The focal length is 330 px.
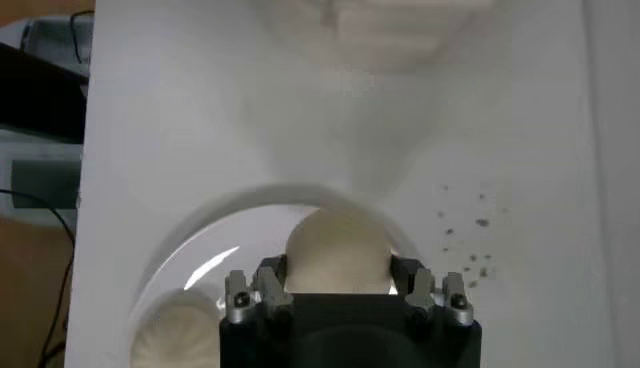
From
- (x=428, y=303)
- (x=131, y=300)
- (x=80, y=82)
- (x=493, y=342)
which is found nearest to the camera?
(x=428, y=303)

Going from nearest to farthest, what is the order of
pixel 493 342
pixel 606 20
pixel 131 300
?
pixel 131 300, pixel 493 342, pixel 606 20

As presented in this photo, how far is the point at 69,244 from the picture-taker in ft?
3.37

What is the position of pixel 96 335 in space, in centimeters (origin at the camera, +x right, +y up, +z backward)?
(-23.5, -15.5, -33.6)

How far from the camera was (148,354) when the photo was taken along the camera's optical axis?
11.35 inches

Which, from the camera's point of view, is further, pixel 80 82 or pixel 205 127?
pixel 80 82

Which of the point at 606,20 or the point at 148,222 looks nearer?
the point at 148,222

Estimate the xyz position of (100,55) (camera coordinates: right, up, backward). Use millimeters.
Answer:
(-251, 146, -364)

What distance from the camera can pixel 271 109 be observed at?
1.223 ft

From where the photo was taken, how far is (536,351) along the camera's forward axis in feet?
1.22

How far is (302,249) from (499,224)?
0.888ft

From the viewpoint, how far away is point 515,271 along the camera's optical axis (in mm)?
378

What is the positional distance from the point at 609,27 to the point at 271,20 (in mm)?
405

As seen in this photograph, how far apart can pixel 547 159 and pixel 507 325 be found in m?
0.20

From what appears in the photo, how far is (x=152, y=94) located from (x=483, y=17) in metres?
0.41

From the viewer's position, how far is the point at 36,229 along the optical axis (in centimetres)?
102.5

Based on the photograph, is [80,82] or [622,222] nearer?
[622,222]

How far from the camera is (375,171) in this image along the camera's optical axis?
14.78 inches

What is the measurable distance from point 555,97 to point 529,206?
0.464 ft

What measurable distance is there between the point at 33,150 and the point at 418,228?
37.67 inches

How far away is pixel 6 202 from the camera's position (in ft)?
2.71

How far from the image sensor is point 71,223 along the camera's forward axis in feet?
2.75

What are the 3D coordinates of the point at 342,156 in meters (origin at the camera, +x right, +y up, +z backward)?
(0.021, 0.033, -0.374)
